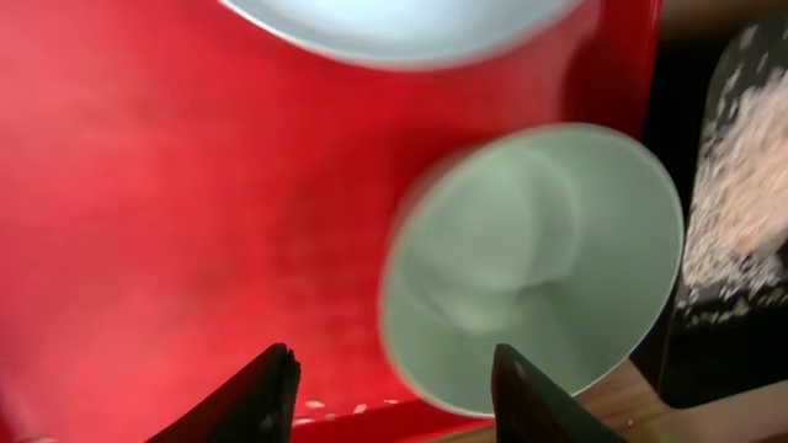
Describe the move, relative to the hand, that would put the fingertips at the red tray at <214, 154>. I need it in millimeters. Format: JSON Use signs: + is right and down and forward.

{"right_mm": -68, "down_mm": -29, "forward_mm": 77}

